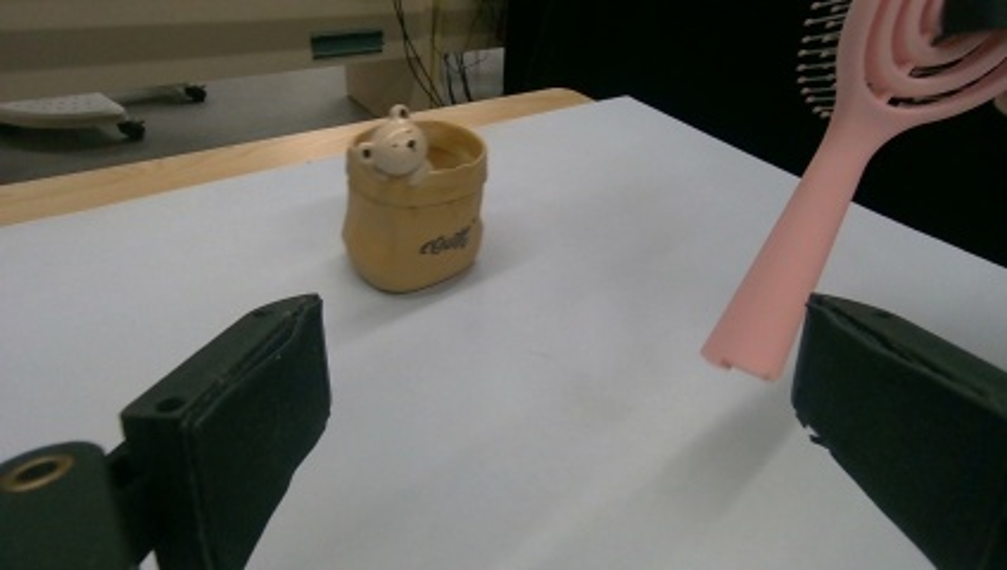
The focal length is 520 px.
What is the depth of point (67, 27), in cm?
105.5
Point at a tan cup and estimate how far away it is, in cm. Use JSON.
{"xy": [409, 224], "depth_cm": 27.4}
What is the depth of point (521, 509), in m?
0.21
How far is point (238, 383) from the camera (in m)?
0.06
